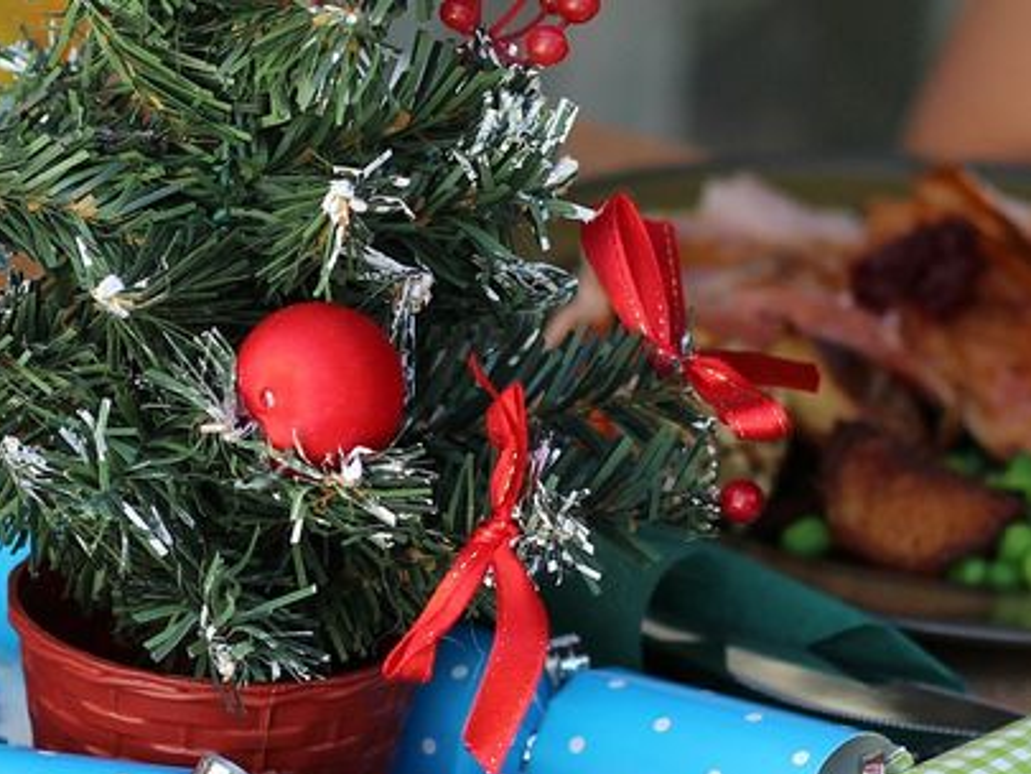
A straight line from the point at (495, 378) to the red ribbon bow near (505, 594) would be 2.2 inches long.
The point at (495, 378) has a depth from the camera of 34.7 inches.
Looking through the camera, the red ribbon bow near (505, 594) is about 33.3 inches away.
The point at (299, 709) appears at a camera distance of 35.1 inches.
